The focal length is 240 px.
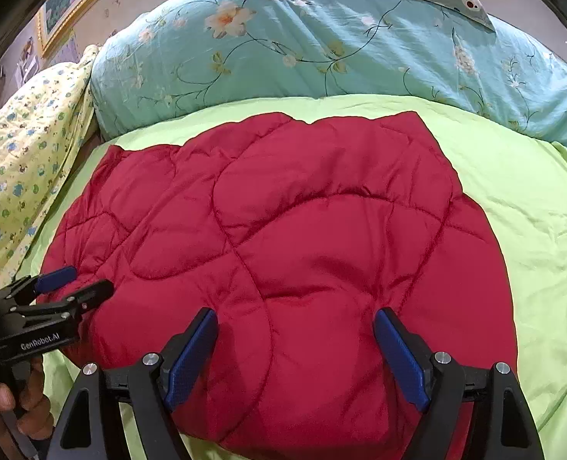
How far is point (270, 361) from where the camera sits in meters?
0.097

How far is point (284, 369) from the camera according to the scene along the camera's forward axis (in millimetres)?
94

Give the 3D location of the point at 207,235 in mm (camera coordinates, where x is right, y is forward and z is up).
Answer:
(-50, 151, -3)

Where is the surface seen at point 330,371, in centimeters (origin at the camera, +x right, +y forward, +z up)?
(2.0, 9.1, -6.3)

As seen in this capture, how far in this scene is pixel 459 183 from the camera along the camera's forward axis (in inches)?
6.06

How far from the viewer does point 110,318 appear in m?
0.119

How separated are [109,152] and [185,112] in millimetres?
320

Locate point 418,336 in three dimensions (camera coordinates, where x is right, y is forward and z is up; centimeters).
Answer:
(5.4, 7.7, -4.2)

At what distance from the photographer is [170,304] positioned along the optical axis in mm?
120

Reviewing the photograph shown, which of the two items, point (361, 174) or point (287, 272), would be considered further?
point (361, 174)

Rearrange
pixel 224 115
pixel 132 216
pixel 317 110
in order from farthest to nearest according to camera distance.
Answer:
pixel 224 115 > pixel 317 110 > pixel 132 216

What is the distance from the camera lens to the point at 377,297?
11.2cm

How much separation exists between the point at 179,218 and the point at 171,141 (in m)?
0.400

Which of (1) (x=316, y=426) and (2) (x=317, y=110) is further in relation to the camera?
(2) (x=317, y=110)

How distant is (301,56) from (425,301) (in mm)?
511

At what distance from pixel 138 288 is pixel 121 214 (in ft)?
0.335

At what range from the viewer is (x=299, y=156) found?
0.580ft

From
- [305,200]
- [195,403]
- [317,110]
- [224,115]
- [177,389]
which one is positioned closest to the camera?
[177,389]

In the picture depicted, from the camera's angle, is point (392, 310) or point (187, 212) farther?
point (187, 212)

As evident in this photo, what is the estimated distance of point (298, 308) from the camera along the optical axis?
0.112 m

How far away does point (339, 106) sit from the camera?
0.430 meters

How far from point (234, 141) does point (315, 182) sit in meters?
0.111

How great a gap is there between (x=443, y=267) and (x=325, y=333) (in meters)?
0.078
